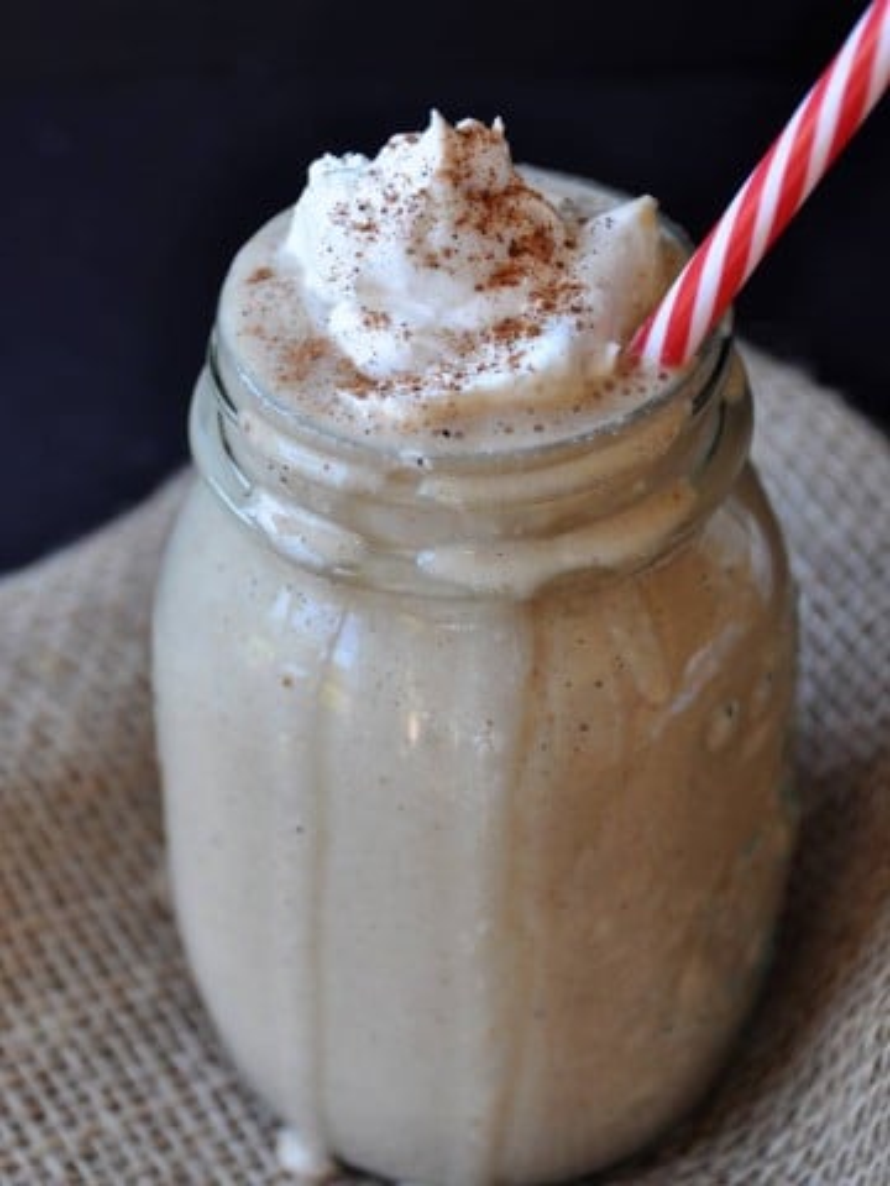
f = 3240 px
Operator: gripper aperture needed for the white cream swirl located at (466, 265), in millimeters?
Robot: 46
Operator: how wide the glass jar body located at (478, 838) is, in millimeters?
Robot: 81
